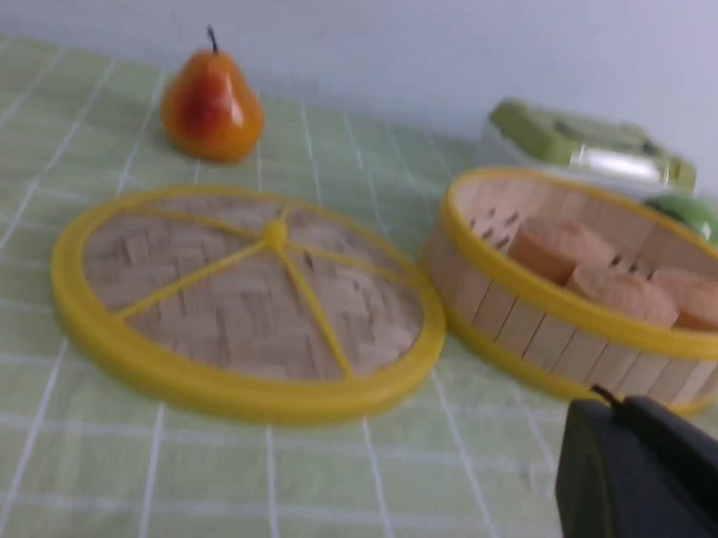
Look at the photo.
(1) Do you have the basket in sight?
Solution: Yes
(2) At which pixel can you see any lid, and how far away, in centimeters? It may not be in the frame, in which case answer 'skip'.
Solution: (246, 313), 33 cm
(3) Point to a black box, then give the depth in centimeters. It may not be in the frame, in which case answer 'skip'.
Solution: skip
